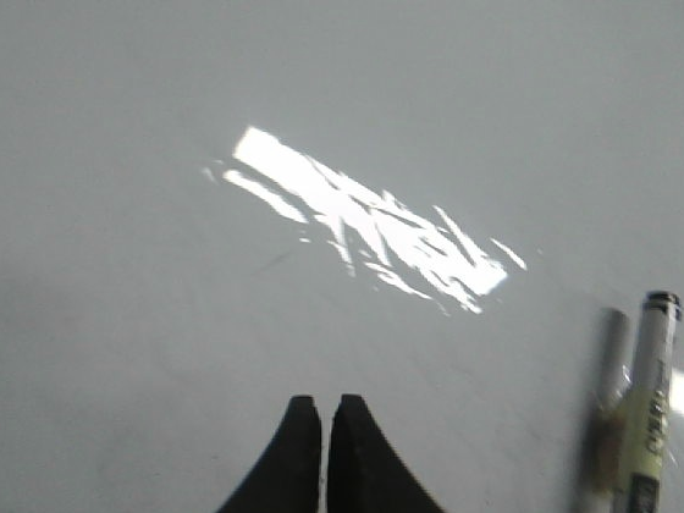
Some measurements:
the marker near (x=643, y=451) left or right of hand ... right
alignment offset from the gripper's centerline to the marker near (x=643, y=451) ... 4.9 inches to the right and 3.0 inches down
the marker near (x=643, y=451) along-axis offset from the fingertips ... 3.8 inches
